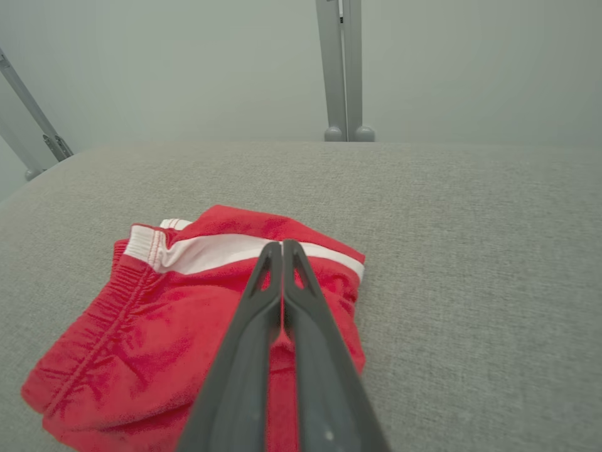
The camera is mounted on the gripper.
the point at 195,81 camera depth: 70.0 centimetres
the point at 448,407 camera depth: 15.2 centimetres
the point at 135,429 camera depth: 12.7 centimetres
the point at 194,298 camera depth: 16.1 centimetres
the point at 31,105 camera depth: 92.3 centimetres
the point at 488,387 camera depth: 15.6 centimetres
